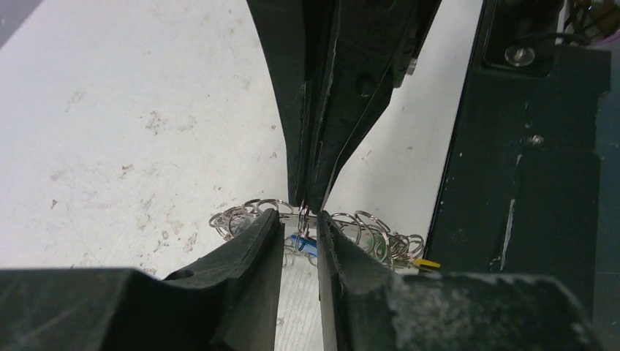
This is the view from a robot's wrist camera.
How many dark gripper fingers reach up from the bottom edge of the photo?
Two

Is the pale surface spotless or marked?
The pale surface is marked with small dark specks and smudges.

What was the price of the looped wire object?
Can't tell from the photo

Between the spot at column 465, row 151 and the spot at column 88, row 121, what's closest to the camera?
The spot at column 465, row 151.

the spot @ column 426, row 262 or the spot at column 535, row 57 nearer to camera
The spot @ column 426, row 262.

